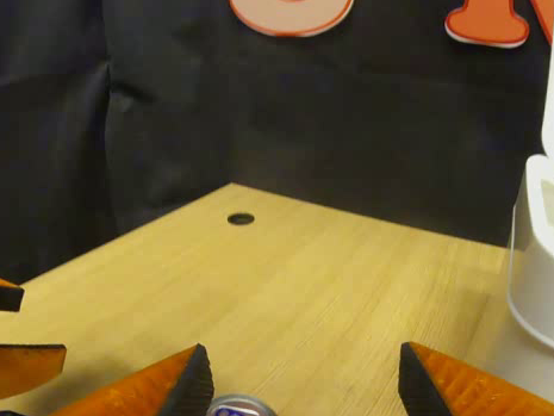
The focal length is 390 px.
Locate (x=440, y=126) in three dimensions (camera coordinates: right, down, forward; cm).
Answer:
(23.9, -13.3, 51.0)

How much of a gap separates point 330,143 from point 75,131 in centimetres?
48.3

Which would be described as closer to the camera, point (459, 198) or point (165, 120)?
point (459, 198)

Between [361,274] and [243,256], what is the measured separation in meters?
0.175

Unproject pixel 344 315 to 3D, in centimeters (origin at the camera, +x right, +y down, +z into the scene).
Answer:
(7.8, 14.4, 42.7)

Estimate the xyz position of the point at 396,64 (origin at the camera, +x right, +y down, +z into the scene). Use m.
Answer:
(0.172, -0.235, 0.499)

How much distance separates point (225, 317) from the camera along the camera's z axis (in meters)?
0.434

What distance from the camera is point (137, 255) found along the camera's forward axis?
0.564m

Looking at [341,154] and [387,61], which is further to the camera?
[341,154]

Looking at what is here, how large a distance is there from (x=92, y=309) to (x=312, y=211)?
0.420m

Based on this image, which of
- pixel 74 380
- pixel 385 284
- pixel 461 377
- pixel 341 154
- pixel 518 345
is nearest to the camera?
pixel 461 377

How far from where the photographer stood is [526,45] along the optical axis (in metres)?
0.371

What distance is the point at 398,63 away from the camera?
1.626 ft

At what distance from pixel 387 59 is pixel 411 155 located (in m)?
0.174

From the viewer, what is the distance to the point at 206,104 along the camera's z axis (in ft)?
2.378

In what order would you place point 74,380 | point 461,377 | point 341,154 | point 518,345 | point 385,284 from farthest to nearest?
point 341,154 > point 385,284 > point 74,380 > point 518,345 > point 461,377

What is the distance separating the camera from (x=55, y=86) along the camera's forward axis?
597 mm

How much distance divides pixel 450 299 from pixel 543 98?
32.8 centimetres

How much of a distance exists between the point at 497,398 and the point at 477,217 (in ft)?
1.708

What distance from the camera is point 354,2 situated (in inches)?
18.85

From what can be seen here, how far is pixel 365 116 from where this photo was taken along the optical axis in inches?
22.57

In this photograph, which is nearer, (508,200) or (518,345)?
(518,345)

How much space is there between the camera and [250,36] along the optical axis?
616 millimetres
